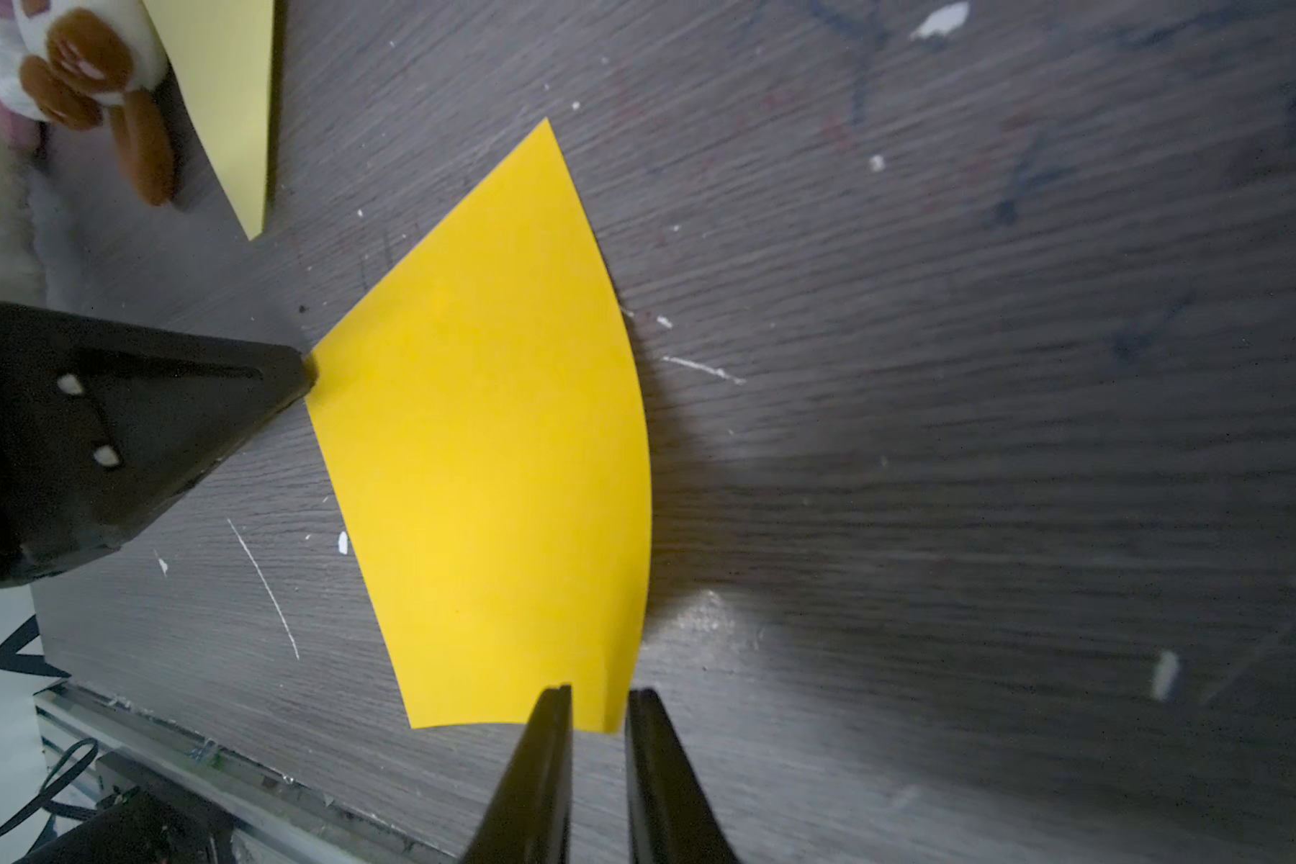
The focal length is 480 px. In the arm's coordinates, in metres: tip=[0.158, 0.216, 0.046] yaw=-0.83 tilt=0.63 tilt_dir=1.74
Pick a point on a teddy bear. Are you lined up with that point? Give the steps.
Teddy bear: pixel (93, 70)
Going straight down, the gripper lands at: (688, 622)
Offset right in the picture ≈ -0.248 m
Offset up in the picture ≈ 0.172 m
Picture right, in the arm's axes = (cos(yaw), sin(yaw)) = (cos(-0.83), sin(-0.83)) = (0.675, -0.738)
Picture up, in the arm's axes = (-sin(yaw), cos(yaw)) = (0.738, 0.675)
Move = offset right · picture right + offset up · picture up = -0.248 · (0.675, -0.738) + 0.172 · (0.738, 0.675) = (-0.040, 0.299) m
Goal = tip + move = (0.158, 0.216) + (-0.040, 0.299) = (0.118, 0.515) m
Length of the move = √((-0.040)² + 0.299²) = 0.302 m
Lined up (within 0.02 m)? 0.302 ≥ 0.02, so no
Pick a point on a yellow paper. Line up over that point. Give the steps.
Yellow paper: pixel (477, 400)
Going straight down, the gripper lands at: (688, 622)
Offset right in the picture ≈ -0.070 m
Offset up in the picture ≈ 0.052 m
Picture right, in the arm's axes = (cos(yaw), sin(yaw)) = (cos(-0.83), sin(-0.83)) = (0.675, -0.738)
Picture up, in the arm's axes = (-sin(yaw), cos(yaw)) = (0.738, 0.675)
Move = offset right · picture right + offset up · picture up = -0.070 · (0.675, -0.738) + 0.052 · (0.738, 0.675) = (-0.009, 0.087) m
Goal = tip + move = (0.158, 0.216) + (-0.009, 0.087) = (0.149, 0.303) m
Length of the move = √((-0.009)² + 0.087²) = 0.087 m
Lined up before moving (within 0.02 m)? 0.087 ≥ 0.02, so no
